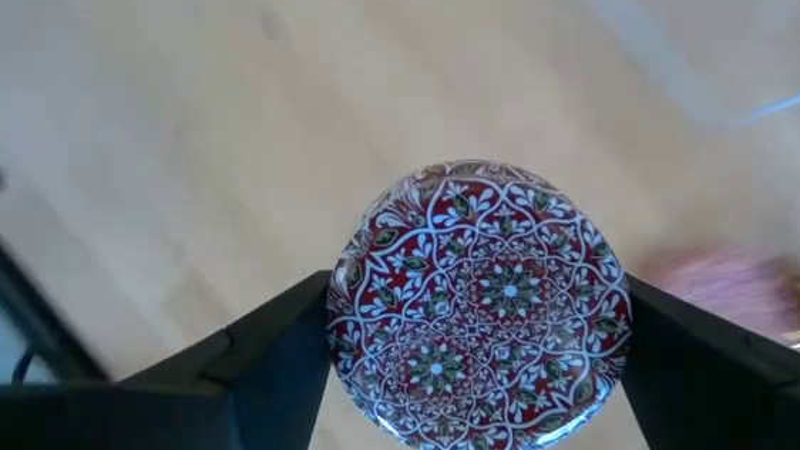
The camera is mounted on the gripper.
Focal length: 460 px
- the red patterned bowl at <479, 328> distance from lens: 88 mm.
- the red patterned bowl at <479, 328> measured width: 59 mm.
